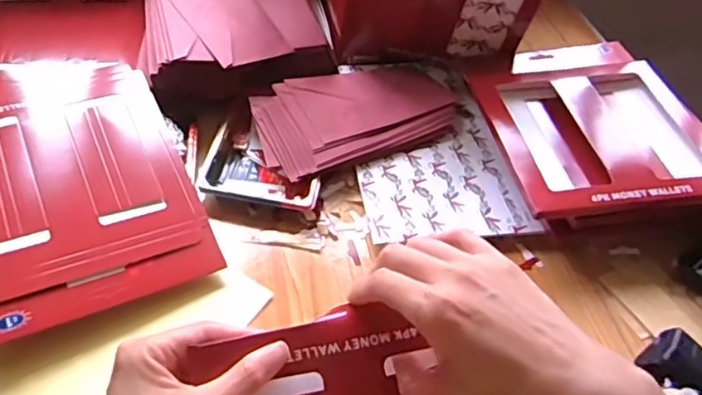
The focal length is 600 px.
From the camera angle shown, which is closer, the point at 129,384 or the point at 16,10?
the point at 129,384

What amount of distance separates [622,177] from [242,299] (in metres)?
0.350

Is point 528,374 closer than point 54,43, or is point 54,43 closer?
point 528,374

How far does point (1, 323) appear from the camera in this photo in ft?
1.407

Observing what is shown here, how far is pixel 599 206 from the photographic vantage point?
0.530 meters

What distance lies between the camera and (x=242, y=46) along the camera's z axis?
1.989ft

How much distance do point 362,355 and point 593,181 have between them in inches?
12.44

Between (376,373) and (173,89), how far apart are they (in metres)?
0.374

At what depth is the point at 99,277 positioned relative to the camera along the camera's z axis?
46.9 centimetres

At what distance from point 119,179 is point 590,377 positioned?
0.402 m

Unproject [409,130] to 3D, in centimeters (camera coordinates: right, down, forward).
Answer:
(6.0, -7.1, 62.7)

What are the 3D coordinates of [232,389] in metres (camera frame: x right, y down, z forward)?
(-0.067, 0.107, 0.342)

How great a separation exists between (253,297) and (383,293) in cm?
18.6

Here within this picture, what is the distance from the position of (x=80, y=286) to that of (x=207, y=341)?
0.160m

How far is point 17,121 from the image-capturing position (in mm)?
538

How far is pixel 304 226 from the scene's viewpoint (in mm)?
564

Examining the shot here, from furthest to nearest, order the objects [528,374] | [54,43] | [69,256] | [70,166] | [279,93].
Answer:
[54,43] → [279,93] → [70,166] → [69,256] → [528,374]

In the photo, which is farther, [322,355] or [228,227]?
[228,227]

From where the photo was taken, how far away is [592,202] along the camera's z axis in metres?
0.529

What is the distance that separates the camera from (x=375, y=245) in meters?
0.547

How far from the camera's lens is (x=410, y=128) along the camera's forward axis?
0.628 meters

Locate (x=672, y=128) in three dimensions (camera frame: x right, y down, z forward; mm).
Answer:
(315, -70, 614)

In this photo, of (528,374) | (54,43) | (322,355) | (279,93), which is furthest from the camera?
(54,43)
